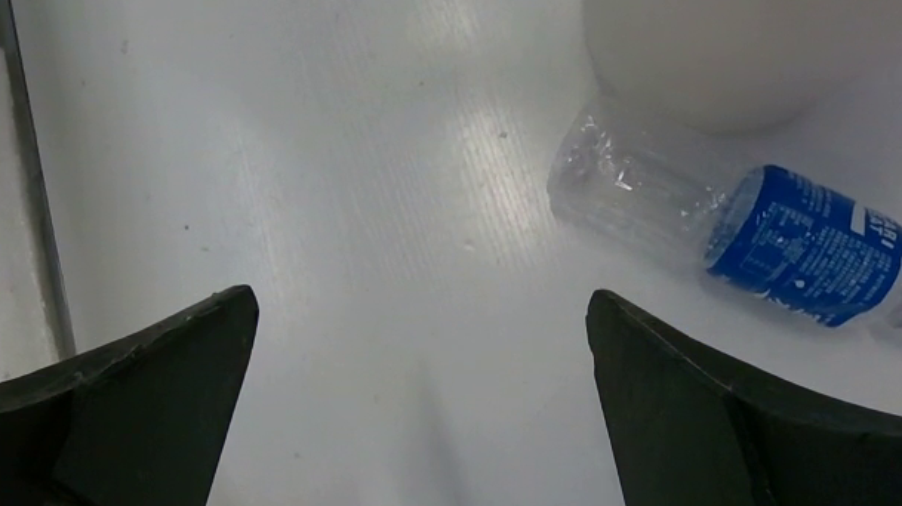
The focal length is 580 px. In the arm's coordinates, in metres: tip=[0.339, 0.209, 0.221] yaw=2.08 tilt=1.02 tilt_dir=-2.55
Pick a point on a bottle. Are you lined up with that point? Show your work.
Bottle: at (667, 188)
Where the gripper would land if lowered straight down: (479, 310)
Error right in the picture ≈ 0.110 m
Error up in the picture ≈ 0.072 m
Picture right, in the arm's axes = (cos(yaw), sin(yaw)) = (cos(2.08), sin(2.08)) = (-0.487, 0.873)
Picture up, in the arm's axes = (-sin(yaw), cos(yaw)) = (-0.873, -0.487)
Move = error right × picture right + error up × picture up = 0.110 × (-0.487, 0.873) + 0.072 × (-0.873, -0.487) = (-0.116, 0.061) m
Target = tip + move = (0.339, 0.209) + (-0.116, 0.061) = (0.223, 0.270) m
Distance to move = √((-0.116)² + 0.061²) = 0.131 m
Lined up (within 0.02 m)? 0.131 ≥ 0.02, so no
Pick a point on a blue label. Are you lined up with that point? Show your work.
Blue label: at (810, 250)
Where the gripper would land if lowered straight down: (479, 310)
Error right in the picture ≈ 0.158 m
Error up in the picture ≈ 0.027 m
Picture right, in the arm's axes = (cos(yaw), sin(yaw)) = (cos(2.08), sin(2.08)) = (-0.487, 0.873)
Picture up, in the arm's axes = (-sin(yaw), cos(yaw)) = (-0.873, -0.487)
Move = error right × picture right + error up × picture up = 0.158 × (-0.487, 0.873) + 0.027 × (-0.873, -0.487) = (-0.101, 0.125) m
Target = tip + move = (0.339, 0.209) + (-0.101, 0.125) = (0.238, 0.334) m
Distance to move = √((-0.101)² + 0.125²) = 0.161 m
Lined up (within 0.02 m)? 0.161 ≥ 0.02, so no
